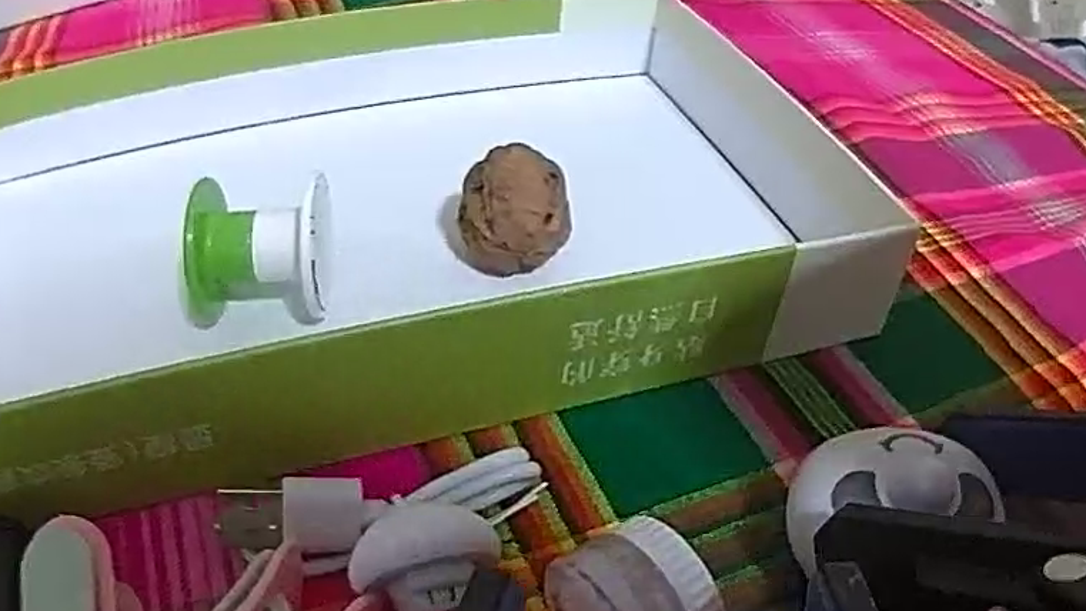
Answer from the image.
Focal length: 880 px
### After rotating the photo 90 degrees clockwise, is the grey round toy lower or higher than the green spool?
lower

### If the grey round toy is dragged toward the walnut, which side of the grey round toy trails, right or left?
right

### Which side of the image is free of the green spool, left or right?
right

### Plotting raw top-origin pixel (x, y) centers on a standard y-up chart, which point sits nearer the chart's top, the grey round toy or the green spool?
the grey round toy

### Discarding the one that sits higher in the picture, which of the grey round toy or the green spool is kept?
the grey round toy

